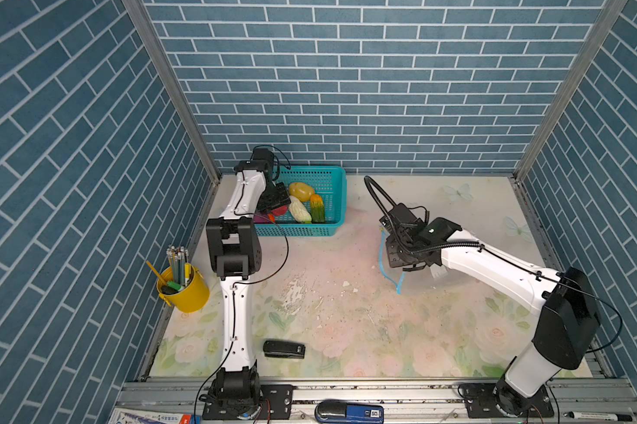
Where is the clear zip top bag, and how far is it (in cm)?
(404, 279), 81.4 cm
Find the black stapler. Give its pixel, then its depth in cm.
(273, 348), 79.9 cm
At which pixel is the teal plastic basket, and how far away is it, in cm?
(330, 182), 114.4 cm
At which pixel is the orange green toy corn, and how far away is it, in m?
(316, 205), 1.074 m
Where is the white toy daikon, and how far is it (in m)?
(300, 213), 1.064 m
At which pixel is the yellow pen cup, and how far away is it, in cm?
(191, 299), 83.5 cm
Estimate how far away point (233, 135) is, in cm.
112.3
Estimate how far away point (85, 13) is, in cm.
67.1
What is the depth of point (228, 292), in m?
0.666
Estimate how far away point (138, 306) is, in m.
0.825
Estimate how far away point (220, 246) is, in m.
0.657
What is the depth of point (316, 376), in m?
0.795
